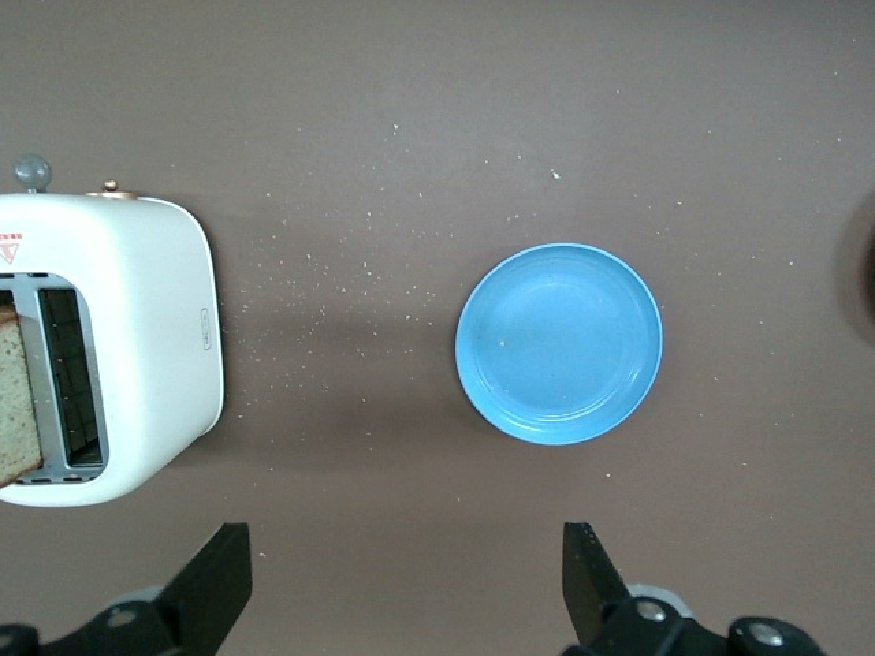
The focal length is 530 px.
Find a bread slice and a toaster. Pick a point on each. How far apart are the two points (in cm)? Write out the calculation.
Bread slice: at (19, 438), depth ≈ 35.2 cm
Toaster: at (107, 279), depth ≈ 34.7 cm
Difference in the image plane ≈ 12.3 cm
Depth difference = 35.2 - 34.7 = 0.5 cm
Total distance = sqrt(difference in the image plane^2 + depth difference^2) = sqrt(12.3^2 + 0.5^2) = 12.3 cm
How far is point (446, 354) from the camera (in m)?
0.527
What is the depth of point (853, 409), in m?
0.549
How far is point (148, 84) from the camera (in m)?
0.470
